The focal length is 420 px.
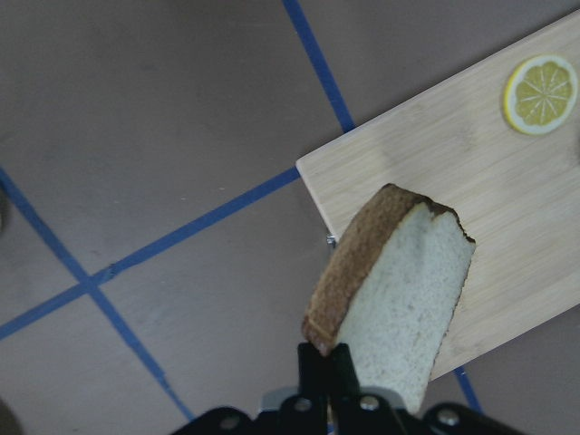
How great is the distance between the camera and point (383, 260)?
0.160 m

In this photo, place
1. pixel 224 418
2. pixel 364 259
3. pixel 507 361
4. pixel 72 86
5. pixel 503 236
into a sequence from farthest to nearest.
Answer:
pixel 507 361 > pixel 503 236 > pixel 72 86 > pixel 364 259 > pixel 224 418

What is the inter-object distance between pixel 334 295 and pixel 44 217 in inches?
10.98

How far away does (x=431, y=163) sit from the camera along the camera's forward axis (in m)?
0.341

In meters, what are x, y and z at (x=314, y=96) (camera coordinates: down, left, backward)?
(-0.097, -0.018, -0.332)

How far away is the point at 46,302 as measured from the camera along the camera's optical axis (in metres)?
0.356

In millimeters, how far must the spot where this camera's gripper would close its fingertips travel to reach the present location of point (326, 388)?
33

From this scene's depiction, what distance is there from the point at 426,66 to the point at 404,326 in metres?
0.236

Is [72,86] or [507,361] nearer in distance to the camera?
[72,86]

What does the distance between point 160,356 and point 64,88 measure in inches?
9.36

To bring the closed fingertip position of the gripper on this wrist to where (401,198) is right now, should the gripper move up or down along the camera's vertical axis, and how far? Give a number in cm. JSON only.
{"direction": "up", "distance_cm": 6.6}

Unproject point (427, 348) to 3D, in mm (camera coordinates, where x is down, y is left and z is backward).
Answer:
(57, -60, -186)

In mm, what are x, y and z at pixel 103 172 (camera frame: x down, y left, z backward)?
(-37, 147, -331)

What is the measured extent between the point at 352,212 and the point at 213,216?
0.382 ft

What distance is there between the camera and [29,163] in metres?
0.324

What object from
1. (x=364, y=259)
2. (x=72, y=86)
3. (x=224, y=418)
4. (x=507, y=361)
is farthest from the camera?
(x=507, y=361)

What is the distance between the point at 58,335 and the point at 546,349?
0.462 m

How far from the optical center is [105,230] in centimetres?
34.4

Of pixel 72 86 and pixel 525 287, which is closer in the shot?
pixel 72 86

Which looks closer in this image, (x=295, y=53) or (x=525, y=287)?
(x=295, y=53)

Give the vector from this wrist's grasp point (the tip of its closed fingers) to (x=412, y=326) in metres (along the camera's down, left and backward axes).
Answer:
(-0.013, -0.039, -0.017)

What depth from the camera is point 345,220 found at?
356mm

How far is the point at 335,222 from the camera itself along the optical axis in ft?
1.174

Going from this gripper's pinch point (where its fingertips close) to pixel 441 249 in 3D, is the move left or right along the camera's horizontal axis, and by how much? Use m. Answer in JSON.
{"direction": "right", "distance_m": 0.052}

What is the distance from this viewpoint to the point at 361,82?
0.332 m

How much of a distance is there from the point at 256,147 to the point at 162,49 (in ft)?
0.326

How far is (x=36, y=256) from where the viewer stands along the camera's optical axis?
1.129 ft
